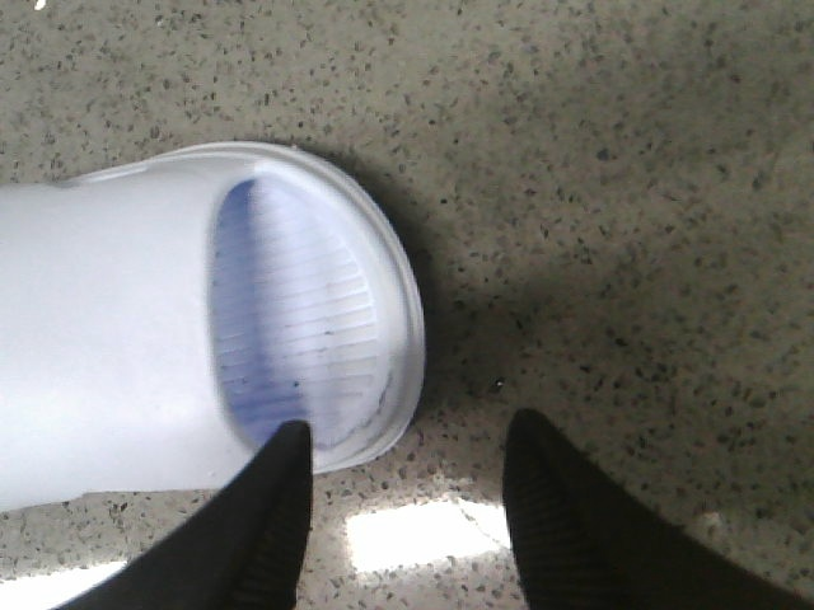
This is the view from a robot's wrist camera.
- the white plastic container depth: 0.154 m
